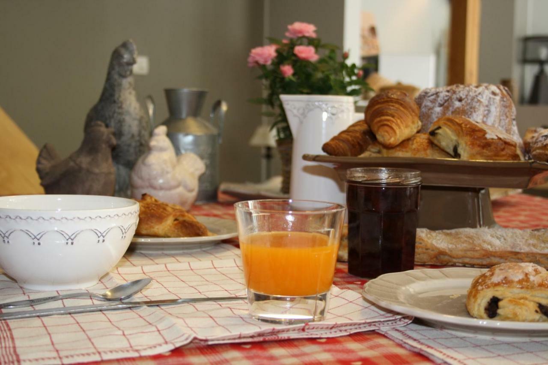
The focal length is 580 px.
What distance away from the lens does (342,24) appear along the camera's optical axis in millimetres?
4199

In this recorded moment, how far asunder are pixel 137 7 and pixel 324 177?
3.48 m

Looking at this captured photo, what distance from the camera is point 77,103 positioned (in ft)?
13.4

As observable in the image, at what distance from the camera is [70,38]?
403 centimetres

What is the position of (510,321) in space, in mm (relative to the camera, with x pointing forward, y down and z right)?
(560, 134, 227)

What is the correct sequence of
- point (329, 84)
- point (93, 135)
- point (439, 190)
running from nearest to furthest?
point (439, 190)
point (93, 135)
point (329, 84)

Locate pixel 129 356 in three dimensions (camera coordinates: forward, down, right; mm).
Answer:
(534, 160, -132)

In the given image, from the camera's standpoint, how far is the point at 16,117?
3854 mm

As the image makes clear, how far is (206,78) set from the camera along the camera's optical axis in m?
4.73

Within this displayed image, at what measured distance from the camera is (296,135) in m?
1.29

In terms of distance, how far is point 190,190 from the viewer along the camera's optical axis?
4.83 feet

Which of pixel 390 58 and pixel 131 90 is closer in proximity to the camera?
pixel 131 90

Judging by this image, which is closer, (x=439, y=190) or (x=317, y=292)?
(x=317, y=292)

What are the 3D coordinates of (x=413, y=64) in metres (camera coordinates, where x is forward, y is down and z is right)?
(5.46, -1.11, 1.31)

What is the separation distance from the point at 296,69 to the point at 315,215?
114cm

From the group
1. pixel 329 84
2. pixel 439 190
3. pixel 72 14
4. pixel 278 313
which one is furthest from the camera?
pixel 72 14

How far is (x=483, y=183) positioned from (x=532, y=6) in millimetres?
6581

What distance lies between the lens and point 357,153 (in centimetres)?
113

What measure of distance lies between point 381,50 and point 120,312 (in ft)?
16.9

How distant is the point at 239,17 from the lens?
4.93m

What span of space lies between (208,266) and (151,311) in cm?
25

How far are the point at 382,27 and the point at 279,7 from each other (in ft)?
3.67
